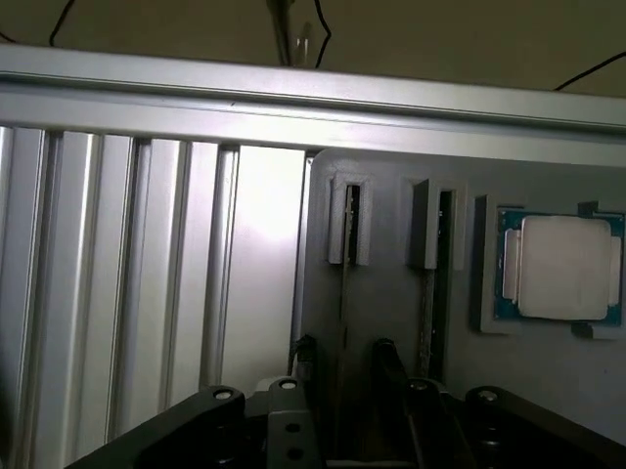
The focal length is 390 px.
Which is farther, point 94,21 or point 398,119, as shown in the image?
point 94,21

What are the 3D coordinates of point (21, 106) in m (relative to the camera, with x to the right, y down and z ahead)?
(-0.131, -0.060, 0.172)

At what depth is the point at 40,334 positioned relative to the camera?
173mm

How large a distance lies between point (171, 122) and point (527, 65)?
3.884ft

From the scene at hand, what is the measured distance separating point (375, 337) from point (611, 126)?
0.15m

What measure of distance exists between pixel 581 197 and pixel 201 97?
6.98 inches

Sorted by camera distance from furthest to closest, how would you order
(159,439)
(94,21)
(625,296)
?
(94,21), (625,296), (159,439)

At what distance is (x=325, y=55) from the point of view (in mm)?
1037

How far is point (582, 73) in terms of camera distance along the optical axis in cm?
106.0

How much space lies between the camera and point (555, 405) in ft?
0.55

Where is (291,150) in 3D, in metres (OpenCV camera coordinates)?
(-0.009, -0.040, 0.175)

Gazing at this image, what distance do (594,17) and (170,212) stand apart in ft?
4.53

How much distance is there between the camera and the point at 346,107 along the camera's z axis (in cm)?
18.0

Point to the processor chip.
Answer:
(560, 268)

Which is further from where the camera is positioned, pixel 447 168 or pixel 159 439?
pixel 447 168

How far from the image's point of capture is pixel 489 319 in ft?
0.52

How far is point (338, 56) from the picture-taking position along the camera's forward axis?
40.87 inches

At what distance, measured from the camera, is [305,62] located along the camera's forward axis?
1032mm
